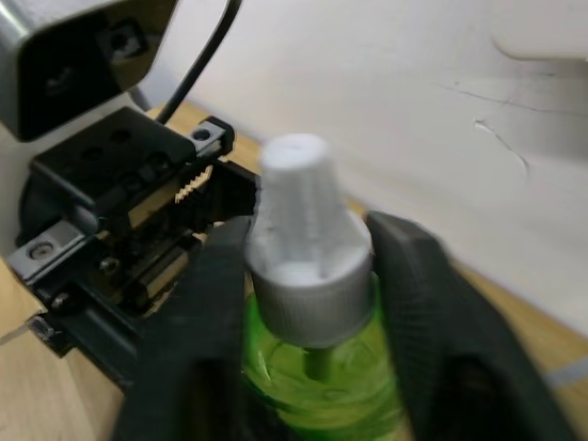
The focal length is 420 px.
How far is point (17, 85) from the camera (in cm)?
7.9
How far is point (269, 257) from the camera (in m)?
0.08
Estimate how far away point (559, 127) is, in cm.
18.1
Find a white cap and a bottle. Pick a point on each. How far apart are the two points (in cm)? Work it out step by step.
White cap: at (307, 243), depth ≈ 8.1 cm
Bottle: at (317, 356), depth ≈ 9.2 cm
Difference in the image plane ≈ 2.7 cm
Depth difference = 9.2 - 8.1 = 1.1 cm
Straight-line distance = sqrt(difference in the image plane^2 + depth difference^2) = sqrt(2.7^2 + 1.1^2) = 2.9 cm
